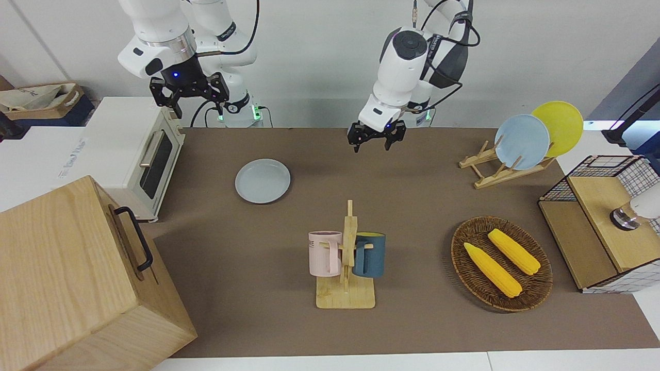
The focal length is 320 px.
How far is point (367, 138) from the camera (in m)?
0.831
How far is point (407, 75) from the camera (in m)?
0.627
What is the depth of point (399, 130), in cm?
83.5
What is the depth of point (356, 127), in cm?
80.7
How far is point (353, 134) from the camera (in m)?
0.812
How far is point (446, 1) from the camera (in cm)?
74.5
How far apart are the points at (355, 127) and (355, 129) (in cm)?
0.6
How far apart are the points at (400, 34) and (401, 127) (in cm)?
26.0
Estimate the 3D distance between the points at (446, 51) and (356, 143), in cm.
30.5
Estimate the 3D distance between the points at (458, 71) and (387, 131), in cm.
20.4
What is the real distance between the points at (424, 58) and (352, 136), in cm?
26.8
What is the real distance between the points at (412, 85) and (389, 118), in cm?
8.5
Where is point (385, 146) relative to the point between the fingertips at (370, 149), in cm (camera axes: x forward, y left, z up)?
0.0, -4.3, 0.7
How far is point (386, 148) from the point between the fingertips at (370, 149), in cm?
4.4
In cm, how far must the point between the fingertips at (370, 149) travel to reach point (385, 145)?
4.4
